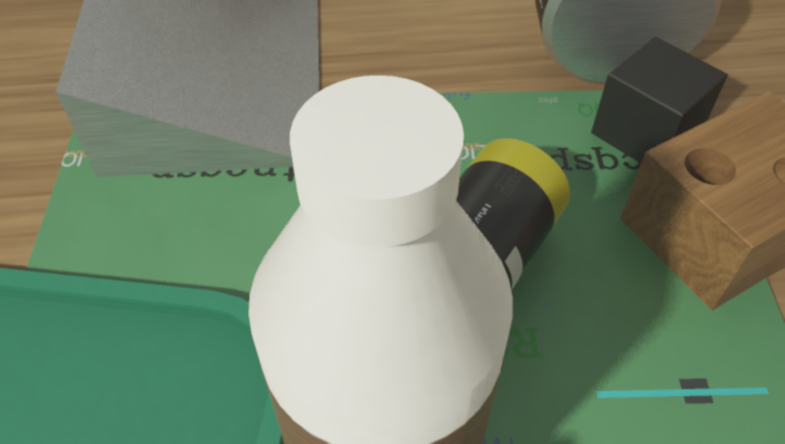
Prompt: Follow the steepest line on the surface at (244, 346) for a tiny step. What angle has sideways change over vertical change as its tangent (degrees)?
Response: Approx. 90°

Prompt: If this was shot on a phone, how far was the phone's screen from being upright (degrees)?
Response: Approx. 52°

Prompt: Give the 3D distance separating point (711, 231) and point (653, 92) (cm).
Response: Approx. 7.5 cm

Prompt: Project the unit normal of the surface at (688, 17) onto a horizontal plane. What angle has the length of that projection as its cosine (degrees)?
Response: Approx. 0°

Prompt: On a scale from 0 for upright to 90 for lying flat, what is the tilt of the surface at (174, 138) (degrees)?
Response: Approx. 0°

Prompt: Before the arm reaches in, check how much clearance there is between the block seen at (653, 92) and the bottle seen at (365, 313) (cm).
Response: Approx. 16.2 cm

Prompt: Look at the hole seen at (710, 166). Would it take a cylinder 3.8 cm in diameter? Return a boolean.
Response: False

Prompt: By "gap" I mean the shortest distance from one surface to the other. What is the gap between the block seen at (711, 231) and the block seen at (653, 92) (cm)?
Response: Approx. 1.1 cm

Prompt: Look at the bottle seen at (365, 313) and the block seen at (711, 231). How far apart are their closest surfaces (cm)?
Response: Approx. 12.0 cm

